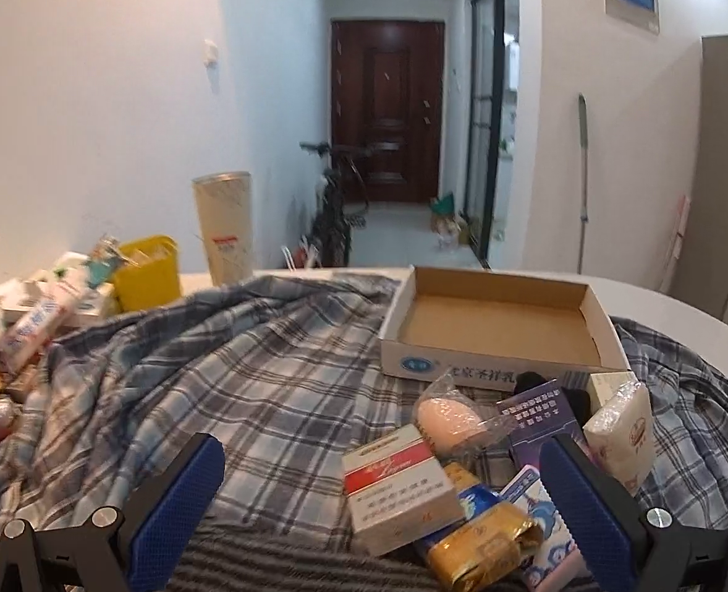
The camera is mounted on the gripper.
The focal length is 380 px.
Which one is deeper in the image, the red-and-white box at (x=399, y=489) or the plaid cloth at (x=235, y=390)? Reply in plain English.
Probably the plaid cloth.
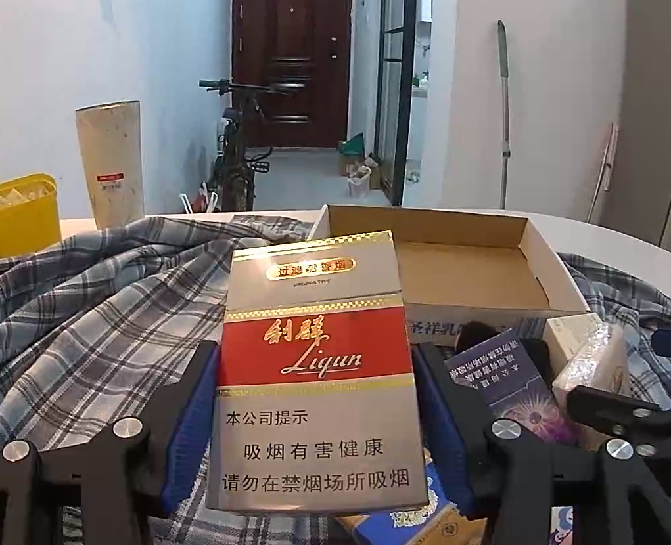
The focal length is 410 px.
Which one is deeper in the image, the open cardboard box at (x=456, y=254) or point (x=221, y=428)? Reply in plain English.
Probably the open cardboard box at (x=456, y=254).
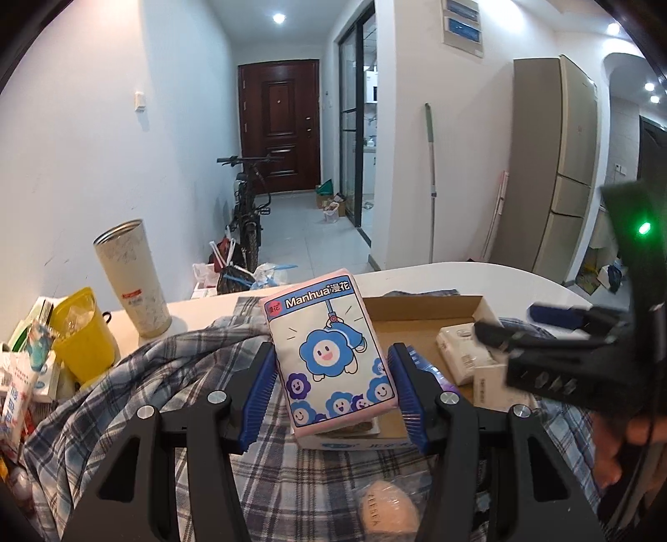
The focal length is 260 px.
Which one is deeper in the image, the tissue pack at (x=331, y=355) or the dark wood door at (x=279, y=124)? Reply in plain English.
Probably the dark wood door.
